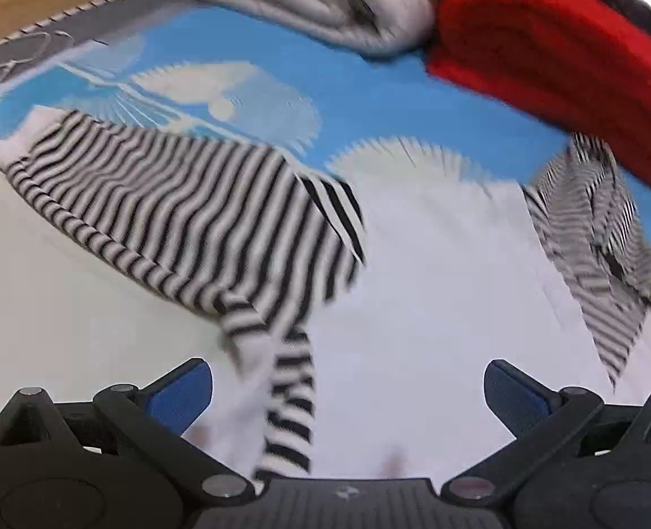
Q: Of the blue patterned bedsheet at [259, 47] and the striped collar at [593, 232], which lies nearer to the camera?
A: the striped collar
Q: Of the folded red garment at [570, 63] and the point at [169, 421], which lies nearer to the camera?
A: the point at [169, 421]
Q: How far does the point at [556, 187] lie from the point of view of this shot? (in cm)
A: 46.9 centimeters
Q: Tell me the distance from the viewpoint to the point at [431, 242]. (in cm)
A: 35.3 centimeters
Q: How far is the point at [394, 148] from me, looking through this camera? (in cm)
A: 46.5 centimeters
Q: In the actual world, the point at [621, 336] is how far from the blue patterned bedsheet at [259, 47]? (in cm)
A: 62.0 centimeters
